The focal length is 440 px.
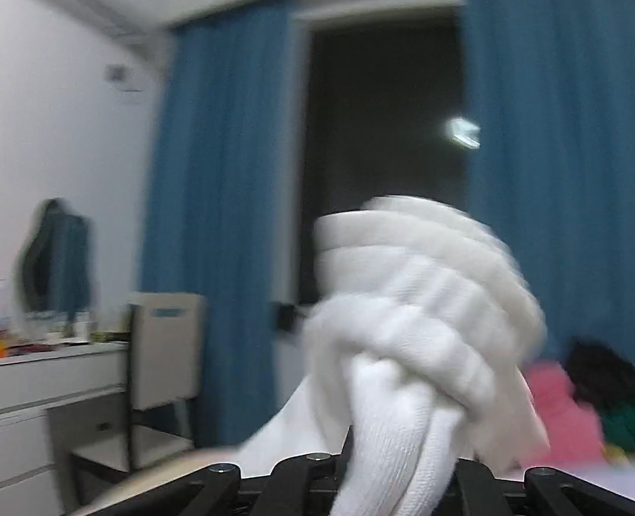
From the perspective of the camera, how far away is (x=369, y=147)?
1.912m

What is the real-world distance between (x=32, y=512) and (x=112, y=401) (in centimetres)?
82.9

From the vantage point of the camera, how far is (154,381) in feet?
4.208

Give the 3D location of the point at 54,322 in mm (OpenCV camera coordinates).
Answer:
(-1062, 206, 1531)

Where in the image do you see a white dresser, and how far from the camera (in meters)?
(12,425), 0.965 meters

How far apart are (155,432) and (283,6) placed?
6.585ft

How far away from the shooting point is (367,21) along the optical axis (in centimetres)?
195.2

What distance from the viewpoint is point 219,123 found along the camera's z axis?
6.561 feet

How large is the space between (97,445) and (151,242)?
3.287 feet

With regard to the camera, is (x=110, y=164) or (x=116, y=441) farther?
(x=110, y=164)

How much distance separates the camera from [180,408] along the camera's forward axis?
1.784 meters

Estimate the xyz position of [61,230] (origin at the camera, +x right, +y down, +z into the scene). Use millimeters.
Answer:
(-1050, -151, 1588)

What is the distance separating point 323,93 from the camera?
79.66 inches

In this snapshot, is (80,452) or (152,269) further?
(152,269)

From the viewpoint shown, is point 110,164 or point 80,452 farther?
point 110,164

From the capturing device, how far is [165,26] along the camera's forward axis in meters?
2.120

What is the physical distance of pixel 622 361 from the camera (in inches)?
45.24

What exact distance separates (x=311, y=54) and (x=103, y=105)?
1.028m

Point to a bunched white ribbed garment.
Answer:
(421, 324)
